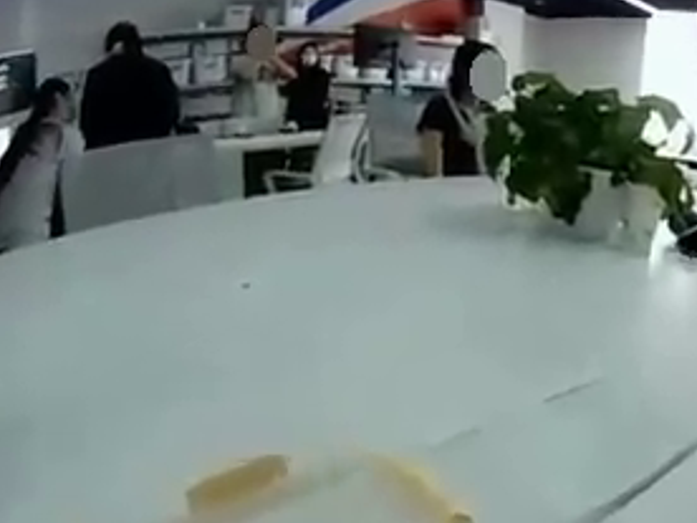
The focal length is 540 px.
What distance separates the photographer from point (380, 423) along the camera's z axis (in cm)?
36.0

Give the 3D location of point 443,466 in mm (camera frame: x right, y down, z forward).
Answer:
(57, 126, 310)

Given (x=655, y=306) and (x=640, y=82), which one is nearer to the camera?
(x=655, y=306)

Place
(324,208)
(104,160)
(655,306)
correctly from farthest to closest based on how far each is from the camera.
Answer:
(104,160), (324,208), (655,306)

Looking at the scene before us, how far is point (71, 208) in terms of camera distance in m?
1.354

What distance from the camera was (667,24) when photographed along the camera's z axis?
5.276 metres

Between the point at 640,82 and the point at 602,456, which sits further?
the point at 640,82

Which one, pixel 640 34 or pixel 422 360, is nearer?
pixel 422 360

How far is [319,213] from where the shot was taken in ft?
3.448

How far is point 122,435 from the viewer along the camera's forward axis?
0.358m

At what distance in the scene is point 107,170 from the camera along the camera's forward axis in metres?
1.401

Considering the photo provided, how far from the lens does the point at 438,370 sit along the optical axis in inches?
16.93

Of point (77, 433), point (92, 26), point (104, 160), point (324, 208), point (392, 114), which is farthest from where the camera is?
point (92, 26)

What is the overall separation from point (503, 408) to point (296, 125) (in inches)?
194.44

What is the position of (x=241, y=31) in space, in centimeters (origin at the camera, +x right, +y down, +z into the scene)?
(-139.2, -276.2, 592.4)

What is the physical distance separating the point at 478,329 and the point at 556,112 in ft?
1.681

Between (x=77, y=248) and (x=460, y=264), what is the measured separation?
2.380ft

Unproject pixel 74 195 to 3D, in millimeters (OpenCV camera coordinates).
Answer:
(-772, -220, 1357)

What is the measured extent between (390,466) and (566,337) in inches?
10.43

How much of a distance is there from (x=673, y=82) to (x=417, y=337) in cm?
654.2

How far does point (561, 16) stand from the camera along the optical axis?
651.7cm

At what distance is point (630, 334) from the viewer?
1.609ft

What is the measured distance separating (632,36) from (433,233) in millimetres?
6524
